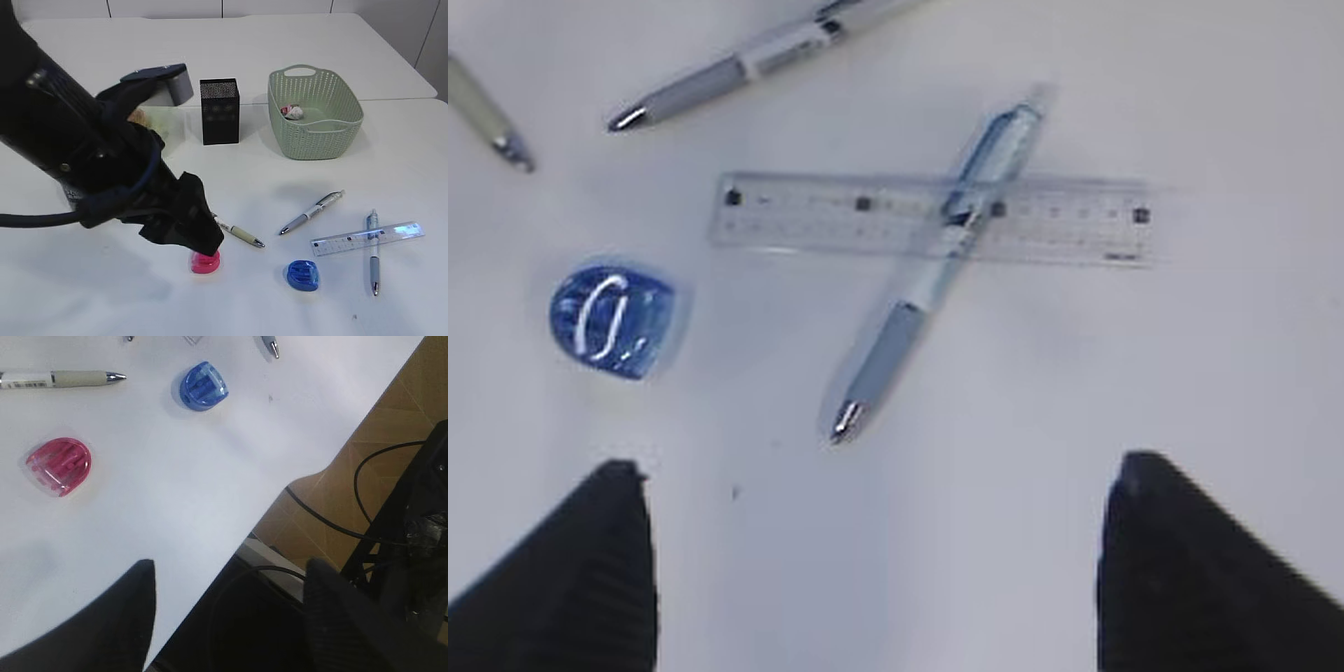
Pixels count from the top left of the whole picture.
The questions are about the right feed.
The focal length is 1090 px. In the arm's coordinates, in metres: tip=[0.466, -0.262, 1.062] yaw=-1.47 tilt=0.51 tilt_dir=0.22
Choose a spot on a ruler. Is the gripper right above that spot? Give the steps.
Ruler: pixel (935, 221)
Where the gripper would land: (905, 387)
Offset right in the image: about 0.011 m
Offset up in the image: about 0.060 m
Image right, in the arm's axes = (cos(yaw), sin(yaw)) = (cos(-1.47), sin(-1.47)) = (0.101, -0.995)
Image up, in the arm's axes = (-sin(yaw), cos(yaw)) = (0.995, 0.101)
Move = offset right * image right + offset up * image up = 0.011 * (0.101, -0.995) + 0.060 * (0.995, 0.101) = (0.061, -0.005) m
Target = tip + move = (0.466, -0.262) + (0.061, -0.005) = (0.527, -0.267) m
Distance to move = sqrt(0.061^2 + (-0.005)^2) = 0.061 m
Lined up (within 0.02 m)? 0.061 >= 0.02, so no
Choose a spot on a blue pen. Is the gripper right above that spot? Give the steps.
Blue pen: pixel (931, 268)
Where the gripper would land: (905, 387)
Offset right in the image: about 0.009 m
Offset up in the image: about 0.043 m
Image right, in the arm's axes = (cos(yaw), sin(yaw)) = (cos(-1.47), sin(-1.47)) = (0.101, -0.995)
Image up, in the arm's axes = (-sin(yaw), cos(yaw)) = (0.995, 0.101)
Move = offset right * image right + offset up * image up = 0.009 * (0.101, -0.995) + 0.043 * (0.995, 0.101) = (0.044, -0.005) m
Target = tip + move = (0.466, -0.262) + (0.044, -0.005) = (0.510, -0.267) m
Distance to move = sqrt(0.044^2 + (-0.005)^2) = 0.044 m
Lined up (within 0.02 m)? 0.044 >= 0.02, so no
